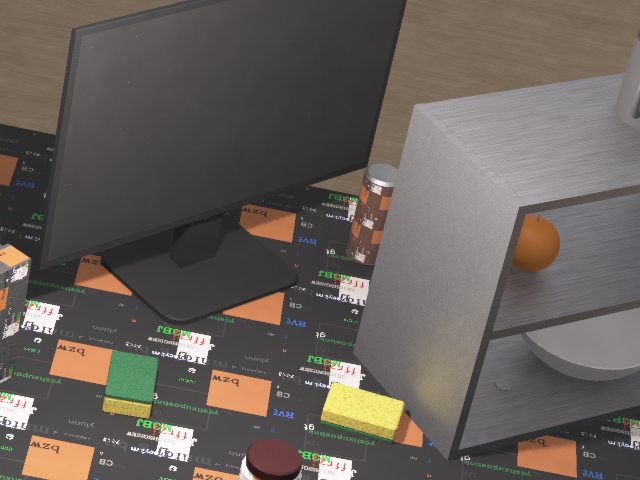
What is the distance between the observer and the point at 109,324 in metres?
3.018

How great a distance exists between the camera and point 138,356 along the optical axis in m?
2.928

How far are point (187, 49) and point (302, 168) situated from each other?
13.34 inches

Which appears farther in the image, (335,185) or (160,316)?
(335,185)

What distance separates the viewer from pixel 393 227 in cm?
294.1

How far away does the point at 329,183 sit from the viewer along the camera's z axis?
4.648m

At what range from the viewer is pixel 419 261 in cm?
290.5

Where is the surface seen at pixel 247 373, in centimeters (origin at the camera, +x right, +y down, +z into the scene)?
(-8.9, 16.4, 298.9)

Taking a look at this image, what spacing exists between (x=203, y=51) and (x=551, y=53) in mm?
2433

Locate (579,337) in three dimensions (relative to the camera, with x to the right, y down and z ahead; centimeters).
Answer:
(33.7, 12.7, 316.0)

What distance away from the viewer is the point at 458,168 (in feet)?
9.208

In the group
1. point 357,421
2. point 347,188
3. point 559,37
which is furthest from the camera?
point 559,37

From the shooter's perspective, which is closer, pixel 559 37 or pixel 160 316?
pixel 160 316

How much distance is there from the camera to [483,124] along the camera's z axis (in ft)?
9.367

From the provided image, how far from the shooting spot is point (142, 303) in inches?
120.76

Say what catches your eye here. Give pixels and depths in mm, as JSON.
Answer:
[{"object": "sponge", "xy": [362, 413], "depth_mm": 2925}]

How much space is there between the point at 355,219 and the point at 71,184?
47.4cm

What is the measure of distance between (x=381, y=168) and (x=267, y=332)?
28.3 centimetres
